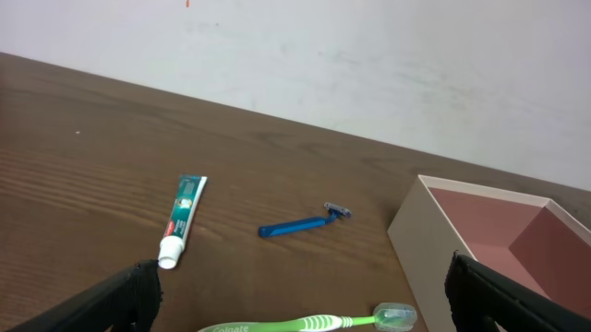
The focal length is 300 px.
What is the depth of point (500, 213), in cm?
37.7
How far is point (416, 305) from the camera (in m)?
0.301
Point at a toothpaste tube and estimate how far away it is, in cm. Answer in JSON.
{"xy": [181, 219], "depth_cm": 29.5}
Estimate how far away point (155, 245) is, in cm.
28.7
